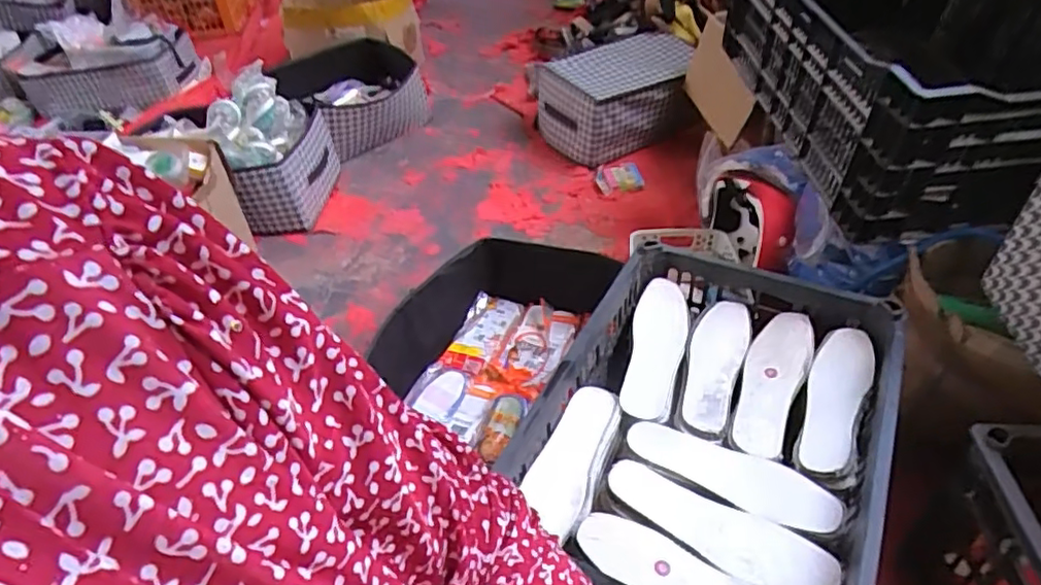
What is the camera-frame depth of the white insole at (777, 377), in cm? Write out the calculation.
Edges: (793, 312), (750, 455)
Actual size across the line of sight ≈ 18.1 cm
Size in the image = √((793 - 750)² + (455 - 312)²) = 149 px
Focal length ≈ 640 px
Distance from the camera = focal length · actual size / size in the image = 640 · 18.1 / 149 = 77.7 cm
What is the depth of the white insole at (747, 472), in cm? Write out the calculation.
Edges: (627, 434), (845, 519)
Actual size across the line of sight ≈ 25.2 cm
Size in the image = √((845 - 627)² + (519 - 434)²) = 234 px
Distance from the camera = focal length · actual size / size in the image = 640 · 25.2 / 234 = 68.9 cm
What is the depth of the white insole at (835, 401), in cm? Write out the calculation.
Edges: (853, 328), (817, 473)
Actual size across the line of sight ≈ 17.3 cm
Size in the image = √((853 - 817)² + (473 - 328)²) = 149 px
Distance from the camera = focal length · actual size / size in the image = 640 · 17.3 / 149 = 74.3 cm
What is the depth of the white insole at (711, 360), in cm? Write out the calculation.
Edges: (731, 301), (694, 429)
Actual size across the line of sight ≈ 16.8 cm
Size in the image = √((731 - 694)² + (429 - 301)²) = 133 px
Distance from the camera = focal length · actual size / size in the image = 640 · 16.8 / 133 = 80.8 cm
